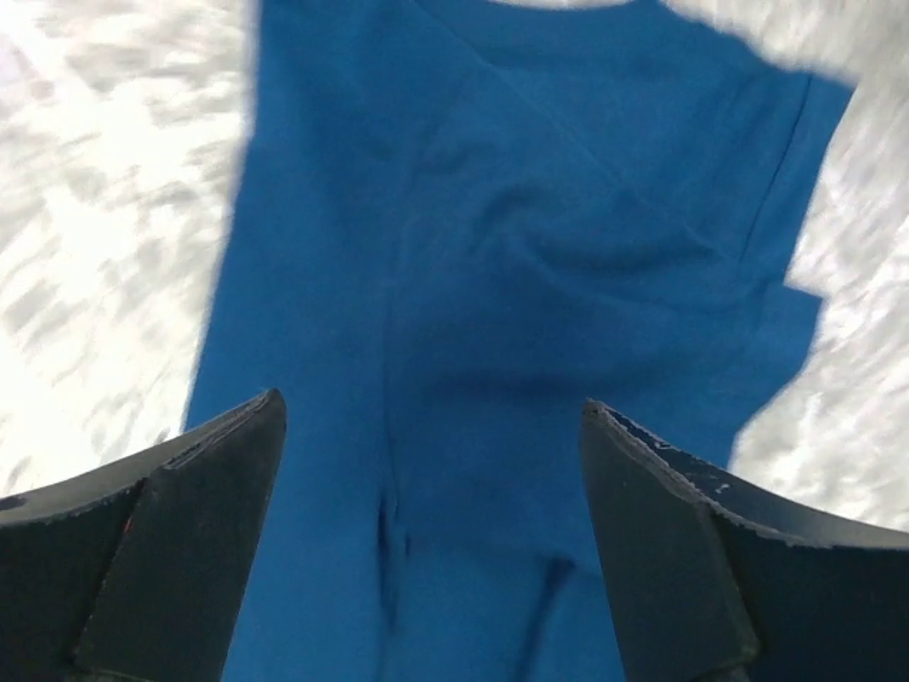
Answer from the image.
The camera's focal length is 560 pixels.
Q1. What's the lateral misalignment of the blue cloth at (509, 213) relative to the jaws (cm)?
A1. 2.9cm to the right.

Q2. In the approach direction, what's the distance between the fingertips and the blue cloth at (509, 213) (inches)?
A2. 4.7in.

